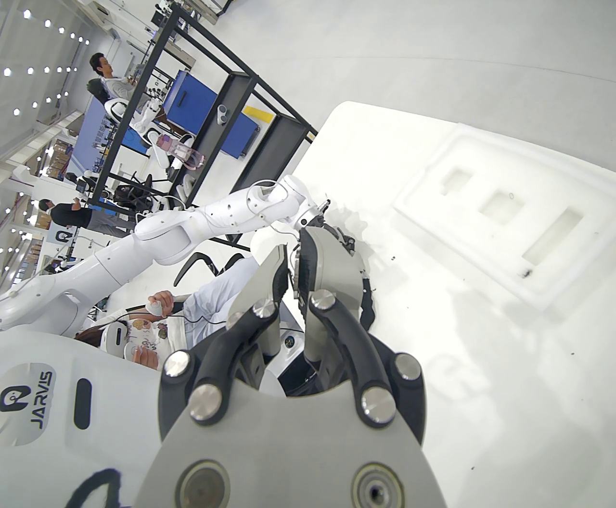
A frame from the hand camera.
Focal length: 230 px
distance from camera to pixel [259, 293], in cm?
~9.8 centimetres
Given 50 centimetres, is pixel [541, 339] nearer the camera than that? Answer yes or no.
Yes
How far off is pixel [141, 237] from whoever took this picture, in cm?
~51.3 centimetres
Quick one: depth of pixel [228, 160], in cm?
~270.4 centimetres
